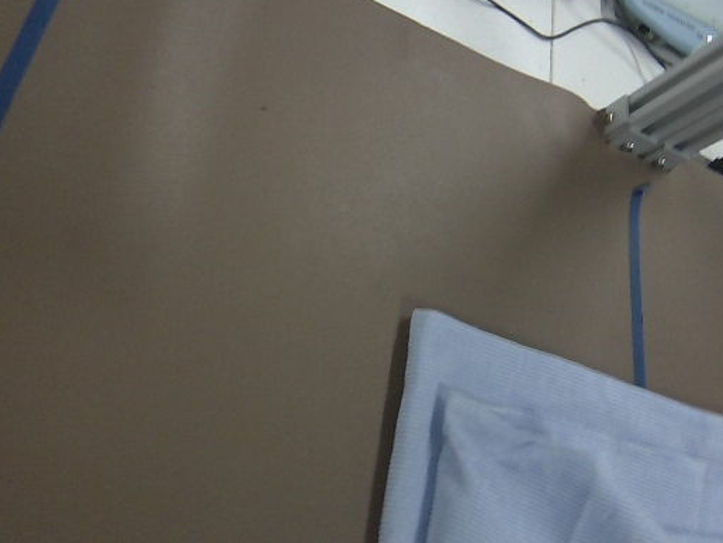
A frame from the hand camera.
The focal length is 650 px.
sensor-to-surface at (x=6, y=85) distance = 13.2 inches
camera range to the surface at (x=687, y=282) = 17.8 inches
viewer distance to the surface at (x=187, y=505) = 11.7 inches
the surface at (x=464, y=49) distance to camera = 18.2 inches
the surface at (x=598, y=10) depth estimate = 23.7 inches
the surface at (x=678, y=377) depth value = 16.5 inches
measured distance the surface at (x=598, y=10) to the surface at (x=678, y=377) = 14.2 inches
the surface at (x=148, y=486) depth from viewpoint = 11.6 inches
